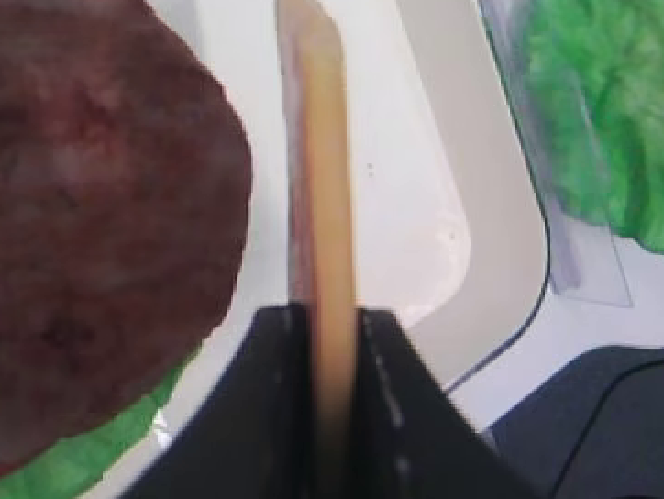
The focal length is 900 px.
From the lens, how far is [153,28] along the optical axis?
0.18m

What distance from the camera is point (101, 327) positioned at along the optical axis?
0.18 meters

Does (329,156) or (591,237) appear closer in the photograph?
(329,156)

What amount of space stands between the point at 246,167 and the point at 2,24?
0.06 m

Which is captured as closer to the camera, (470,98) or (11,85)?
(11,85)

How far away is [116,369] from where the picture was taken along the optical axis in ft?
0.59

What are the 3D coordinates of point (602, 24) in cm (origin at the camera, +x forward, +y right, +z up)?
(28.1, 8.6, 7.1)

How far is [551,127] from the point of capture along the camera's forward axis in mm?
289

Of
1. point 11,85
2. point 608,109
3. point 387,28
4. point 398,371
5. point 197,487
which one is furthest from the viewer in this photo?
point 608,109

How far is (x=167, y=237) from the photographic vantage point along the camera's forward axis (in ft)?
0.60

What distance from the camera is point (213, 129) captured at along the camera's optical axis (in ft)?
0.61

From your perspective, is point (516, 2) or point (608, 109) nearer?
point (516, 2)

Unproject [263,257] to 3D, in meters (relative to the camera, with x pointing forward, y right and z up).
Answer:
(0.247, -0.019, -0.002)

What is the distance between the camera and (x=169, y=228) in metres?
0.18

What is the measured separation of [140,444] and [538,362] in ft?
0.47

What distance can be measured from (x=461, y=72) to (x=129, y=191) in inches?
4.86

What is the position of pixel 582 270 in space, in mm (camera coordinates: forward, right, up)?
(303, 83, -7)

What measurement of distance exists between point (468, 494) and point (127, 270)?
0.11m

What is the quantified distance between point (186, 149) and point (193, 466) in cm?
10.8

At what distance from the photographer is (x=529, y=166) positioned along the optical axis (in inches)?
10.59

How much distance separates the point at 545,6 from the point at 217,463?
235mm

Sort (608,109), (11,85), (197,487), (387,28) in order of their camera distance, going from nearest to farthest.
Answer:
1. (197,487)
2. (11,85)
3. (387,28)
4. (608,109)

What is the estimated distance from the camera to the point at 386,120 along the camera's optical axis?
0.866ft
